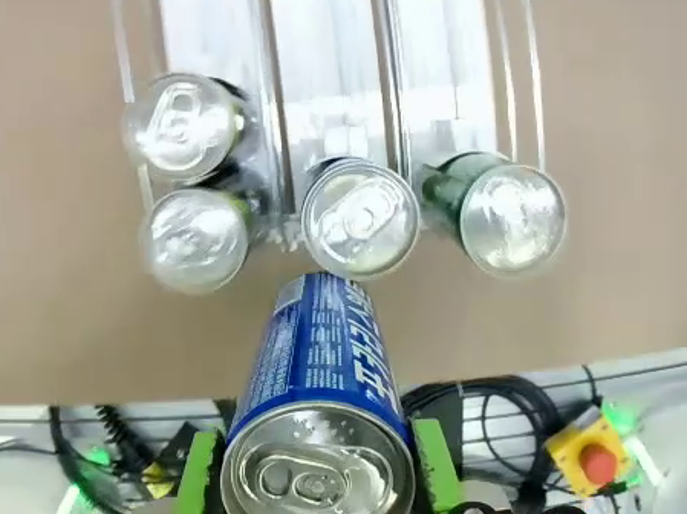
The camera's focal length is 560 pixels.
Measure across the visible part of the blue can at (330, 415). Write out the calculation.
Physical size ≈ 4.2 cm
Opposite edges: (236, 415), (403, 415)
Apparent size = 403 - 236 = 167 px
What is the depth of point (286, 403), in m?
0.131
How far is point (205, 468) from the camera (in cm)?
13.2
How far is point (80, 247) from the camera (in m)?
0.404
